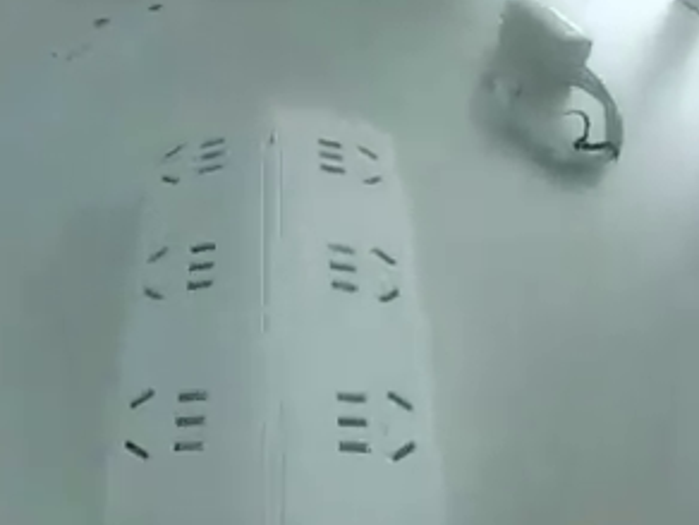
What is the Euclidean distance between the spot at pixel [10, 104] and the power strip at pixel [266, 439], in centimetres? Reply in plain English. distance from the spot at pixel [10, 104] to the power strip at pixel [266, 439] is roughly 22.1 centimetres
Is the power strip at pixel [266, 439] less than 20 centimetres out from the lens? yes
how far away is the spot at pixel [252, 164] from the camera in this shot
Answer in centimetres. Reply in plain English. Relative to the camera, the spot at pixel [252, 164] sits at a depth of 15.9 centimetres.
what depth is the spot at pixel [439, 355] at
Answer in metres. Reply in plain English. Relative to the camera, the spot at pixel [439, 355] sits at a depth of 0.170 metres.
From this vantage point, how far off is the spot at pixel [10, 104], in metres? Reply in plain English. The spot at pixel [10, 104] sits 0.212 metres from the camera.
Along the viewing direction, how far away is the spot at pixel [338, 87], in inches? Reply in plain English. The spot at pixel [338, 87] appears at a camera distance of 9.5 inches.
